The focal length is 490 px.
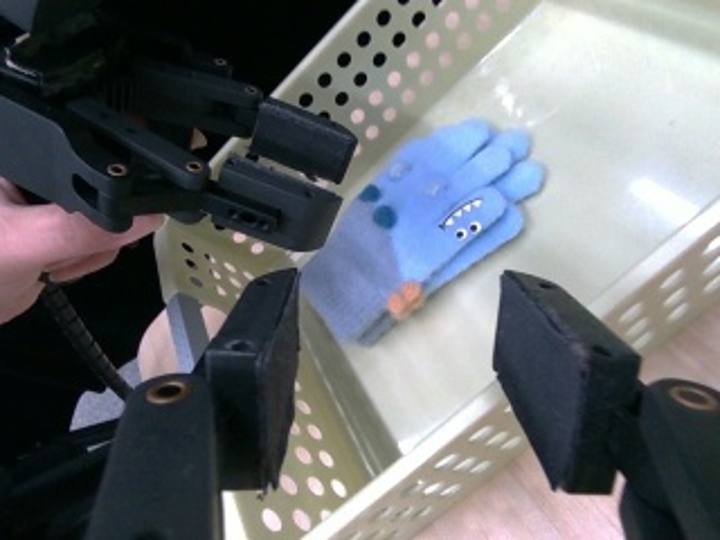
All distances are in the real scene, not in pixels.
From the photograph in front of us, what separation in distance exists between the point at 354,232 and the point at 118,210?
14.0cm

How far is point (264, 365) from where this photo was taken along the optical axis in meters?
0.07

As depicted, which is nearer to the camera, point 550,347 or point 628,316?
point 550,347

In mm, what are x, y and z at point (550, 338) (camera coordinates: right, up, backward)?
(30, -11, -78)

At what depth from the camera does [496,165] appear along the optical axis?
0.820 ft

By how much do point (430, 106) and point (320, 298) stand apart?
0.14 m

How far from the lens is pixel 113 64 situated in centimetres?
17.4

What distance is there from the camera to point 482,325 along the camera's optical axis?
23.5cm

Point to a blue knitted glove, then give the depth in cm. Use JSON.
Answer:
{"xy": [437, 226], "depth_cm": 24.4}

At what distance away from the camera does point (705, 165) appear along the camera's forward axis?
205 mm

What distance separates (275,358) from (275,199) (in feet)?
0.29

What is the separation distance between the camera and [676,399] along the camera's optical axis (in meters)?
0.06

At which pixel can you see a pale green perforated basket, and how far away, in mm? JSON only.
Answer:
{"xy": [685, 259], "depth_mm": 125}

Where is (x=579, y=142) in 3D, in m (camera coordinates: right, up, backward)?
(0.108, 0.063, -0.243)

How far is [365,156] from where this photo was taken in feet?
1.03

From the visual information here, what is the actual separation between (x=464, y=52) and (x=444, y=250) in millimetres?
138

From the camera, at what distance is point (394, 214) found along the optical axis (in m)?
0.26

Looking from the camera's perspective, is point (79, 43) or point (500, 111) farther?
point (500, 111)

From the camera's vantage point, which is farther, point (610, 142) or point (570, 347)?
point (610, 142)
